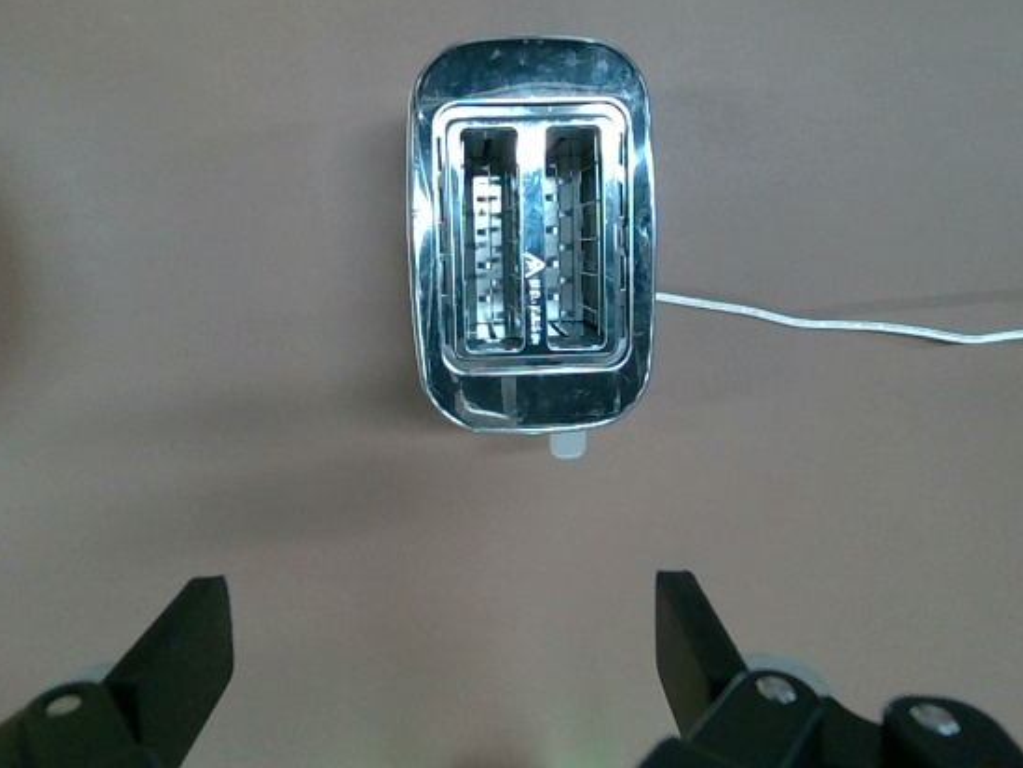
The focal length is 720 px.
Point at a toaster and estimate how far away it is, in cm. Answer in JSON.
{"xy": [531, 235], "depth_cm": 45.3}
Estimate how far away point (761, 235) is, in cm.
63.6
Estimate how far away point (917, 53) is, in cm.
62.3
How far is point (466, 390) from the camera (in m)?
0.459
